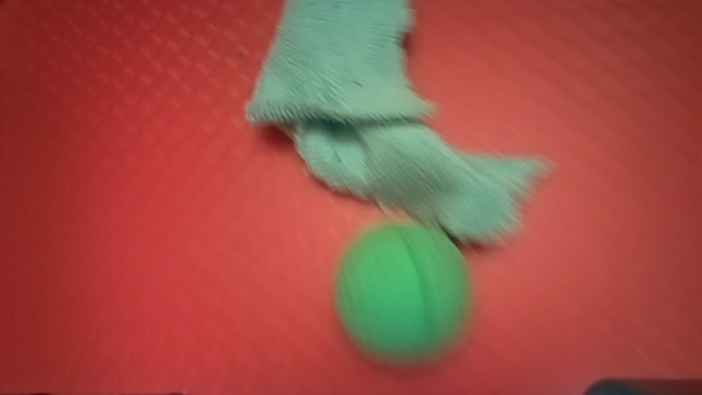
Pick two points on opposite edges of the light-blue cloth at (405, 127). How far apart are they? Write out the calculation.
Physical span: about 12.4 cm
Edges: (285, 6), (509, 231)
Span in pixels = sqrt((509 - 285)^2 + (231 - 6)^2) = 317 px
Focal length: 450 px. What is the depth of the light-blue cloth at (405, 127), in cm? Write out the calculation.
Distance = focal length * physical span / span in pixels = 450 * 12.4 / 317 = 17.6 cm
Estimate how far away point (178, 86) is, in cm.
17.7
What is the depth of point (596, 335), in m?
0.160
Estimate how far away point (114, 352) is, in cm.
17.2
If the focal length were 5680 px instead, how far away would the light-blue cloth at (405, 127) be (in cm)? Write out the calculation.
Distance = focal length * physical span / span in pixels = 5680 * 12.4 / 317 = 222.2 cm
